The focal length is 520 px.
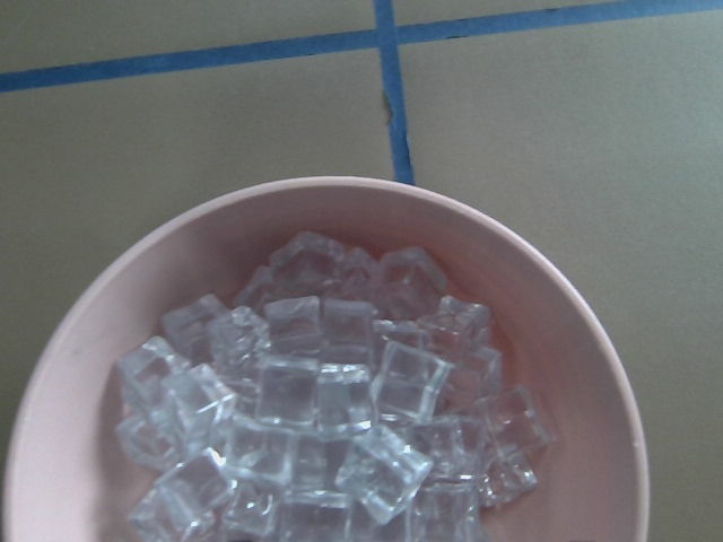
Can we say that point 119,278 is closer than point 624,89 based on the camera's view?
Yes

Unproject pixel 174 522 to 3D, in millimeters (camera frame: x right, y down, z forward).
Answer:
(-71, 95, 196)

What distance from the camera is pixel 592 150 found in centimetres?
27.5

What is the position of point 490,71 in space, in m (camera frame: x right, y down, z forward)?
(0.068, -0.105, 0.277)

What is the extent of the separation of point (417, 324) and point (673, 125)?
184 mm

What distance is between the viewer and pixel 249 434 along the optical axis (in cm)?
19.5

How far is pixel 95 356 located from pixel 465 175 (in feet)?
0.62

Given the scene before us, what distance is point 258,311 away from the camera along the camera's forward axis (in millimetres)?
216

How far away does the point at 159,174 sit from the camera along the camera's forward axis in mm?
269

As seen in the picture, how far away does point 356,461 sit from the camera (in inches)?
7.63

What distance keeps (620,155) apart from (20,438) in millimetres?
290

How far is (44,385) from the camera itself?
6.51 inches

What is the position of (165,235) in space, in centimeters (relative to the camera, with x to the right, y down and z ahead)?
(-6.3, -1.1, 16.8)

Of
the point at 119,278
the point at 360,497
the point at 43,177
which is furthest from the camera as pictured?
the point at 43,177

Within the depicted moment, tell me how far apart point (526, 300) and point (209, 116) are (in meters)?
0.18

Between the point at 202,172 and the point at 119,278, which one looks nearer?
the point at 119,278

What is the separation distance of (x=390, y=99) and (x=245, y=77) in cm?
7.7

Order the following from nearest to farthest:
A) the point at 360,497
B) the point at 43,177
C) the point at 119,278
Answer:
1. the point at 119,278
2. the point at 360,497
3. the point at 43,177

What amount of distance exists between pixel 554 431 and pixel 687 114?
0.19 metres

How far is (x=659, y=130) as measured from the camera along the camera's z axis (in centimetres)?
27.6

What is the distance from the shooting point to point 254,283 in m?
0.22

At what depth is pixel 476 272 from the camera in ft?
0.67

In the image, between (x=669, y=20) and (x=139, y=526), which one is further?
(x=669, y=20)
